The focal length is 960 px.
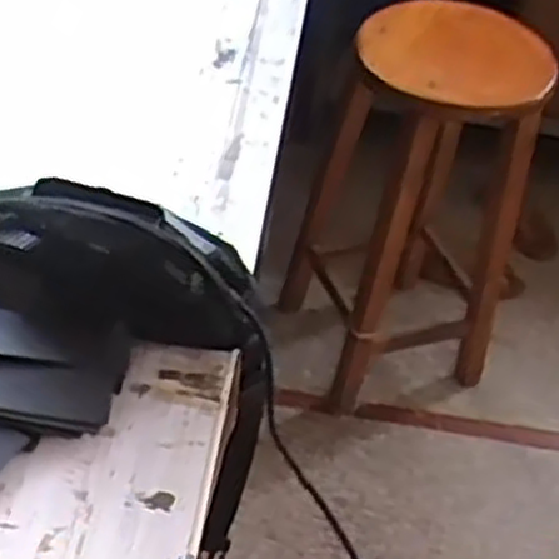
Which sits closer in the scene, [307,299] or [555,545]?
[555,545]

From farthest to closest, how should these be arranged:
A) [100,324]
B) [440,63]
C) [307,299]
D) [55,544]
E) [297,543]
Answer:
[307,299], [297,543], [440,63], [100,324], [55,544]

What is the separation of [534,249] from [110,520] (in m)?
1.571

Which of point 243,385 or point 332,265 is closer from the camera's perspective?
point 243,385

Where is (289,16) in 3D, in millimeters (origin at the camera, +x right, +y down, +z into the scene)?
(11, -305, 1155)

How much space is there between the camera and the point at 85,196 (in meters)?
0.736

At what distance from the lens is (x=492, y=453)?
169.3 cm

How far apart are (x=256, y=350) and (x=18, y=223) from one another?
0.207 meters

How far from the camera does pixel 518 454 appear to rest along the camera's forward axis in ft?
5.575

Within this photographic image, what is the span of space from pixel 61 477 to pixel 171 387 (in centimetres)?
11.3

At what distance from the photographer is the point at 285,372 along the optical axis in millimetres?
1763

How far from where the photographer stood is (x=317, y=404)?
68.24 inches

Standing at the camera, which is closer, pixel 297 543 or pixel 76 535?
pixel 76 535

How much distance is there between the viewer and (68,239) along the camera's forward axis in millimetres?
718

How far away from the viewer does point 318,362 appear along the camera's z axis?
1.808 meters

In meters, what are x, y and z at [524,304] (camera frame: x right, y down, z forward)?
(0.486, 0.051, 1.959)

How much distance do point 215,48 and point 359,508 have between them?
0.862m

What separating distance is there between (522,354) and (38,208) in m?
1.327

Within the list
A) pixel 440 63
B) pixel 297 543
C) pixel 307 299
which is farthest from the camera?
pixel 307 299

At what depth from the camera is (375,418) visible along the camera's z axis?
1716 mm

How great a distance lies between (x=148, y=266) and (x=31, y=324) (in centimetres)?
9.5

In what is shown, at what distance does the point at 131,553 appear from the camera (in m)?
0.615

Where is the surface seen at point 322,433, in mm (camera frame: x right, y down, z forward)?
(74, 268, 1676)
